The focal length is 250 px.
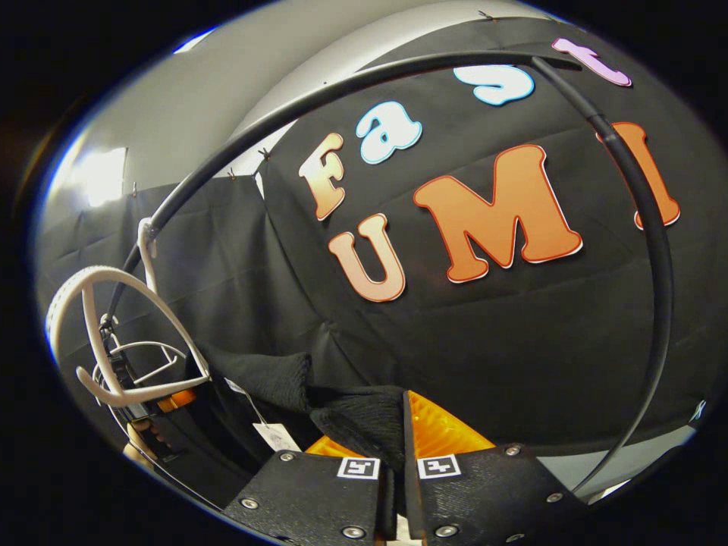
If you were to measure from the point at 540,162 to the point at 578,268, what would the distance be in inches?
12.10

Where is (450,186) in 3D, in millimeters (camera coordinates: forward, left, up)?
(584, -225, 266)

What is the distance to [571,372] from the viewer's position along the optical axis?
0.44 metres

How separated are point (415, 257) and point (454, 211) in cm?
20.5

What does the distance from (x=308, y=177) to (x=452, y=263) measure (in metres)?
0.81

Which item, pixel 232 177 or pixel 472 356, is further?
pixel 232 177

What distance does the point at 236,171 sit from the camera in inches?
54.02

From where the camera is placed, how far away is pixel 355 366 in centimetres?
111.7

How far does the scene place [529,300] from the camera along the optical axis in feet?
1.67

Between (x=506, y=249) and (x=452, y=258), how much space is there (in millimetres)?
154

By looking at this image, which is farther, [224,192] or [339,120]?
[224,192]

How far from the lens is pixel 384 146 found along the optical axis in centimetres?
72.2

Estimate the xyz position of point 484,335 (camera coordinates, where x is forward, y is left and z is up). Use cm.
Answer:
(62.3, -34.9, -20.9)

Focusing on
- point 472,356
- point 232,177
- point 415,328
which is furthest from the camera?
point 232,177

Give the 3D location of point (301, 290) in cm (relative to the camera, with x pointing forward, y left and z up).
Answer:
(122.5, 32.7, -10.3)

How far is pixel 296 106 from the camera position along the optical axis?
133 millimetres

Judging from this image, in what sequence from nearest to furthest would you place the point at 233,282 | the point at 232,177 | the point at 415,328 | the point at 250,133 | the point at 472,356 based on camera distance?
1. the point at 250,133
2. the point at 472,356
3. the point at 415,328
4. the point at 233,282
5. the point at 232,177

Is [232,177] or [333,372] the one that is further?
[232,177]

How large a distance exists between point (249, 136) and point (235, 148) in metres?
0.02

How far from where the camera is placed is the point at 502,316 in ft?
1.88

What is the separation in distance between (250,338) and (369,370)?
24.50 inches

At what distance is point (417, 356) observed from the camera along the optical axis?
830 millimetres

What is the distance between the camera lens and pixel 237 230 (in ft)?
3.95
